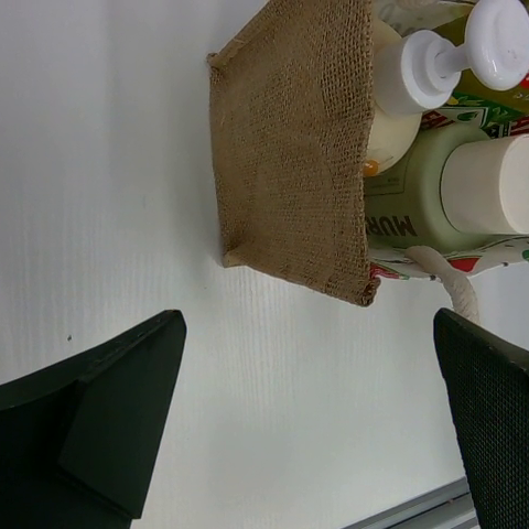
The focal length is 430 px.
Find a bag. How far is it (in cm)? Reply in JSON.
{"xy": [292, 104], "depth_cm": 19.5}
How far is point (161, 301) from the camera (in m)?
0.281
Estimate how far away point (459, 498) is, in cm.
43.8
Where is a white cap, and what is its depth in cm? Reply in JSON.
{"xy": [496, 181], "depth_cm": 19.1}
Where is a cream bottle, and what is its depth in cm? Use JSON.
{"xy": [464, 187], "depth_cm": 20.4}
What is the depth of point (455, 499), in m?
0.436
